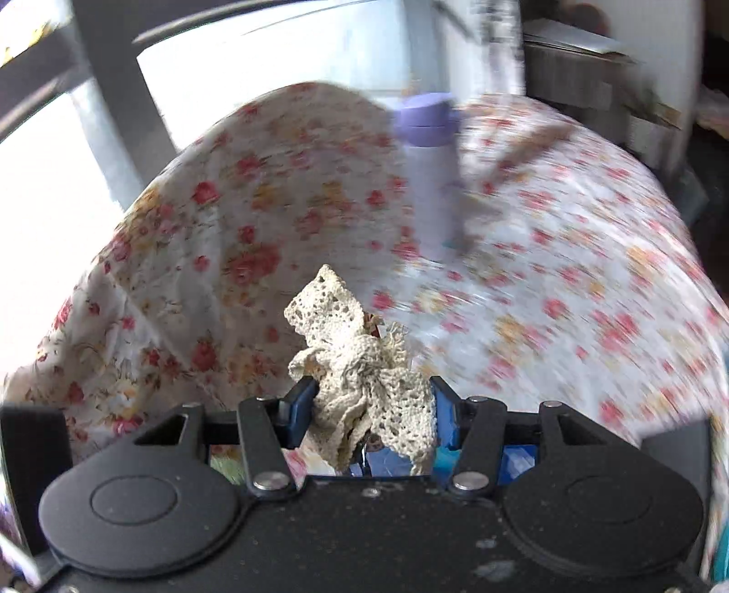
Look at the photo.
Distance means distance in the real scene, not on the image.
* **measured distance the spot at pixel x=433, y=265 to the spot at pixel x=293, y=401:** 298 millimeters
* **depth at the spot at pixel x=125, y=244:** 204 millimeters
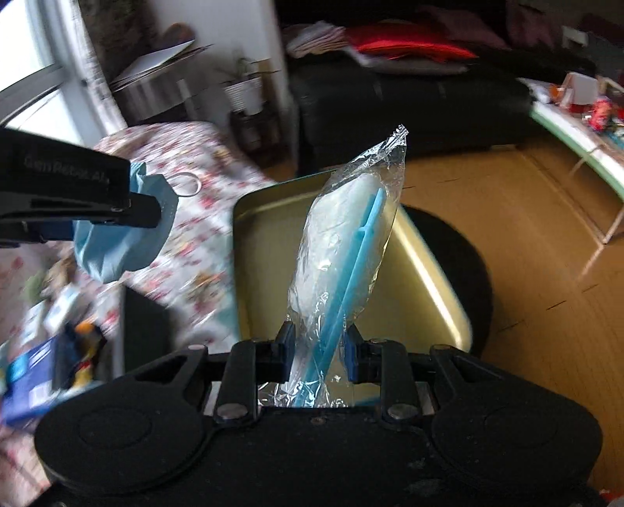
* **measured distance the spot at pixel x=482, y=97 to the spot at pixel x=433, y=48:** 274 millimeters
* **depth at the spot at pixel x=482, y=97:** 817 millimeters
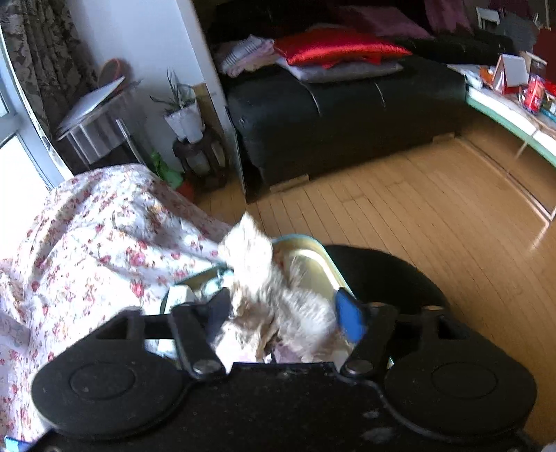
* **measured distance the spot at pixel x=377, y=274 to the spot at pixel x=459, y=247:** 478 millimeters
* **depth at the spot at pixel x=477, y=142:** 915 millimeters
